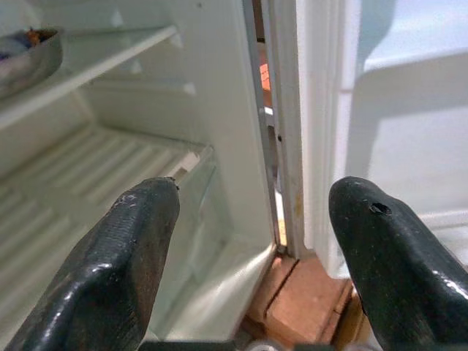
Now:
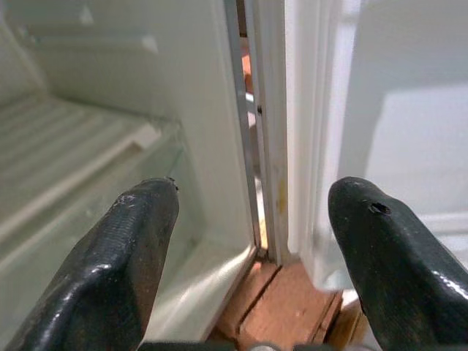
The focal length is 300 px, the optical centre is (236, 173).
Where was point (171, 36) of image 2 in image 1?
[208, 84]
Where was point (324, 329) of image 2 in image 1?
[338, 312]
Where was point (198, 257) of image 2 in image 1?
[228, 255]
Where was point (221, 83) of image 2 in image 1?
[248, 118]
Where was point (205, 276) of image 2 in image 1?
[236, 271]
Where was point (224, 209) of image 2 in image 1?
[249, 214]
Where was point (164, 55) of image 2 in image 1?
[202, 98]
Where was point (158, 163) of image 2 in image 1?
[196, 180]
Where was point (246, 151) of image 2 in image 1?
[268, 168]
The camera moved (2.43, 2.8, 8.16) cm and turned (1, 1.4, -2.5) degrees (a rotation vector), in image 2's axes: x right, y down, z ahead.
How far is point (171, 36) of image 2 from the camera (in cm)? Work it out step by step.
In image 1: (208, 84)
Lens distortion: small
Without the rotation = (208, 84) rotated by (-1, -1.4, 2.5) degrees = (205, 88)
Parallax in y = 88 - 36 = 52 px
Pixels from centre = 88 - 173 = -85 px
Depth = (focal length × move down - pixels from centre × move ahead) / parallax = (300 × 2.8 - (-85) × 8.16) / 52 = (840 - (-693.6)) / 52 = 1533.6 / 52 = 29.5 cm
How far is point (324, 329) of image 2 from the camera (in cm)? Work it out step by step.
In image 1: (338, 312)
Lens distortion: small
Without the rotation = (338, 312) rotated by (-1, -1.4, 2.5) degrees = (324, 321)
Parallax in y = 321 - 329 = -8 px, too small to triangulate
Depth by eye ≈ 46.7 cm
